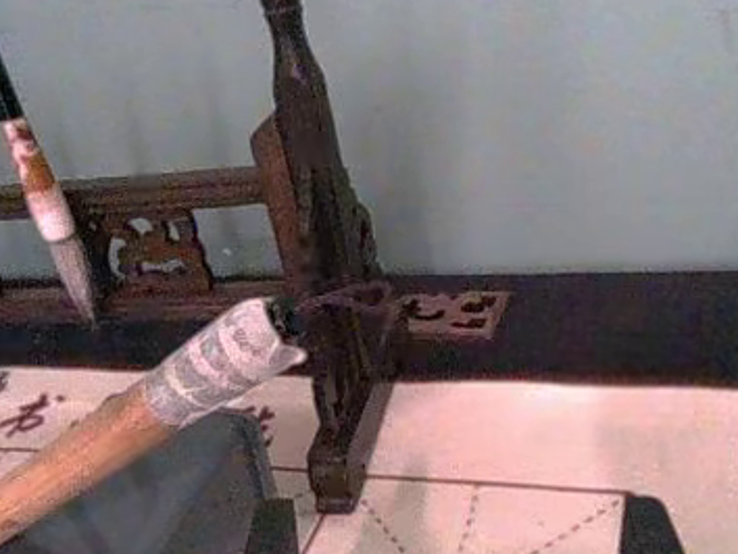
Prompt: Give the 3D distance separating pixel [657, 146] and pixel [472, 519]. In mm, please. Roughly is fine.
Response: 183

Prompt: Along the viewing direction, how far away is pixel [559, 107] in mm? Roughly is fine.
Response: 352

Prompt: Which of pixel [657, 146] and pixel [472, 519] is at the greater distance from the camera?
Response: pixel [657, 146]

Prompt: Guess how far pixel [603, 421] is from the lens. In mm, please. Roughly is fine.
Response: 292

Prompt: Find the depth of pixel [636, 382]. In mm, please. Roughly is fine.
Response: 306

Prompt: camera to pixel [105, 213] longer than camera to pixel [595, 498]?
Response: yes

Prompt: How far apart are pixel [595, 498] and pixel [559, 107] in real space, point to point in mm? Roughly is fine.
Response: 172

